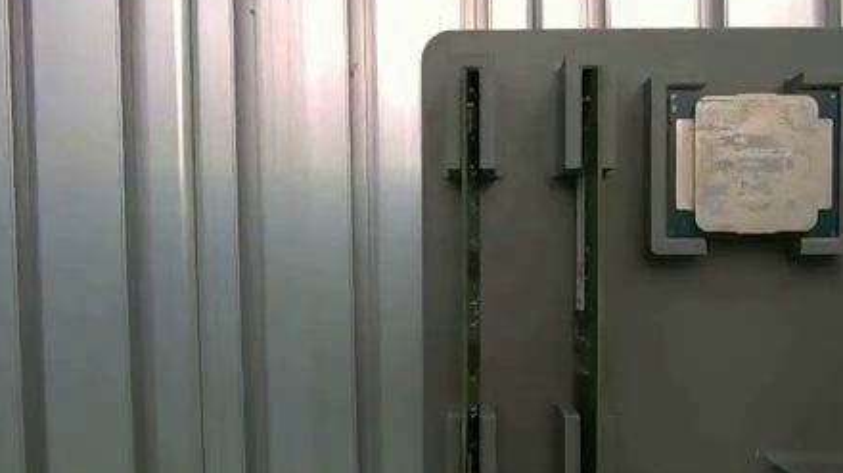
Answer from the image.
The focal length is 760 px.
Determine whether the square silver processor chip is wider than 3 cm.
A: Yes
B: No
=> A: Yes
Find the distance between the square silver processor chip and the camera.
A: 23.4 cm
B: 15.1 cm
C: 9.8 cm
=> A: 23.4 cm
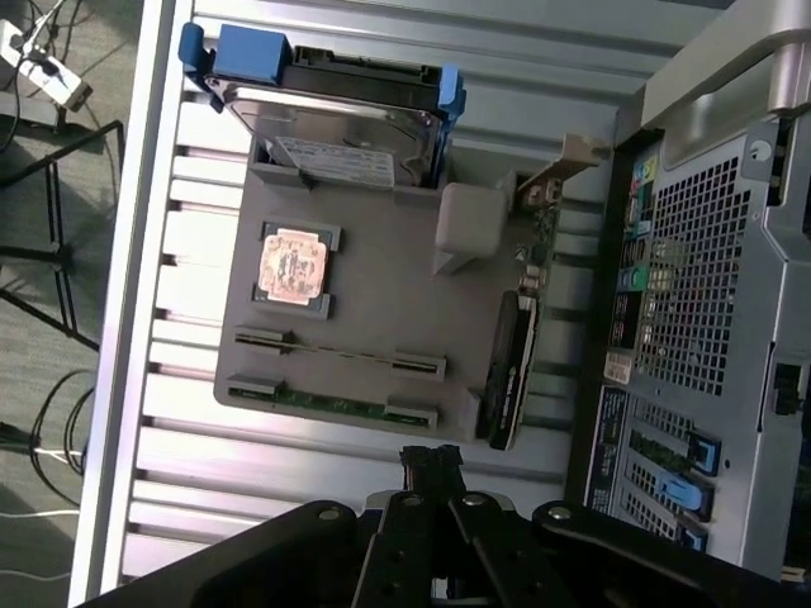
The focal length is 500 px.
Determine whether the silver processor chip located at column 294, row 256 is wider than 8.7 cm.
A: Yes
B: No
=> B: No
Find the distance between the silver processor chip located at column 294, row 256 and the camera.
A: 19.7 cm
B: 33.8 cm
=> B: 33.8 cm
